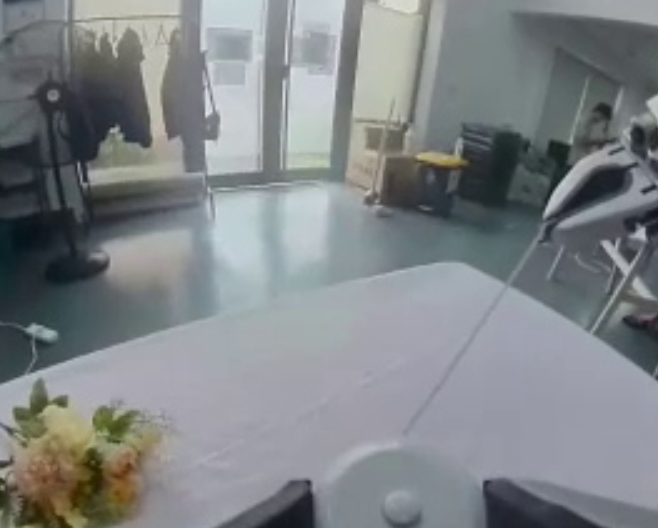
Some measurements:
Farther one, the surface at x=496, y=63 or the round white tape measure at x=396, y=516?
surface at x=496, y=63
The surface at x=636, y=346 or the surface at x=273, y=211: which one is farther away from the camera?
surface at x=273, y=211
What is the distance between the camera and the surface at x=168, y=41? Give it in m.
2.75
If I'm looking through this camera, how far away is the surface at x=346, y=143? Give it in m.
4.28
